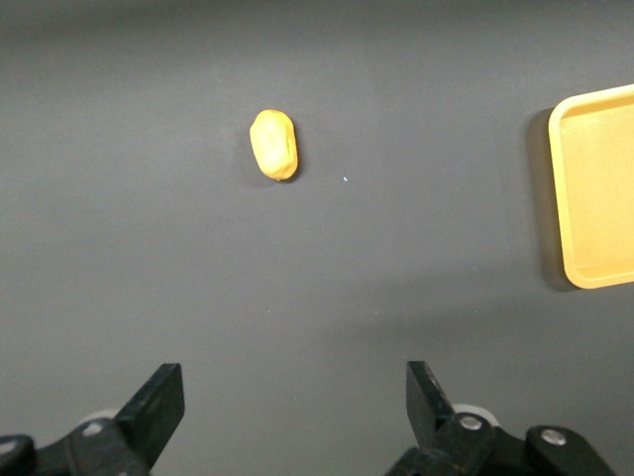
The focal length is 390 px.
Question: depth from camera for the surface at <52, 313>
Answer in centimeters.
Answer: Depth: 58.6 centimeters.

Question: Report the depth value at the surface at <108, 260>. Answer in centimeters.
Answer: Around 57.2 centimeters.

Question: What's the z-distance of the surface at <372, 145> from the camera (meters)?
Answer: Estimated at 0.541 meters.

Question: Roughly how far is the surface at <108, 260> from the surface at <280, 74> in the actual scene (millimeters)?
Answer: Around 372 millimeters, point to point.

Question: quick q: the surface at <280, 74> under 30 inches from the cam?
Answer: yep

